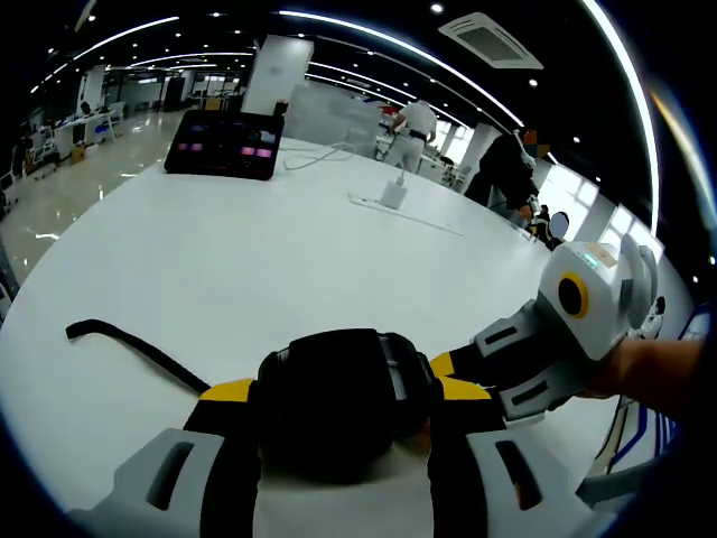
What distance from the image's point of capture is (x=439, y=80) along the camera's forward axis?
11.771 feet

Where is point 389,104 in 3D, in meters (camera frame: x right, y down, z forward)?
(1.024, -4.686, 5.350)

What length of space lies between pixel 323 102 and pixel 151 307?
1.081 meters

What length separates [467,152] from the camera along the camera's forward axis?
16.889 ft

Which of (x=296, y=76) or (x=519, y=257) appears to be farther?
(x=296, y=76)

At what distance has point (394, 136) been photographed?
2.437m

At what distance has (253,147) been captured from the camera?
1.273ft

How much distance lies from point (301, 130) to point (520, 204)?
53.27 inches

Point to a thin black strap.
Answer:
(127, 339)

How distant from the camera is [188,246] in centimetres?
22.3

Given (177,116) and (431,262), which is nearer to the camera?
(431,262)

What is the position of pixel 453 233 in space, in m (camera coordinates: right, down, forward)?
(0.244, -0.094, 0.533)

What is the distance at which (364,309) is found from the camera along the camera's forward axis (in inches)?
9.33

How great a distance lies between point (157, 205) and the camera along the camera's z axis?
0.846 feet

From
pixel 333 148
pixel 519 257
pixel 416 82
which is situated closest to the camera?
pixel 519 257

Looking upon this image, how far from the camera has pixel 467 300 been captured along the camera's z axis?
1.038 ft

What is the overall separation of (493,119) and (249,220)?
20.279ft

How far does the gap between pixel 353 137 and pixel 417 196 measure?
1.713 feet
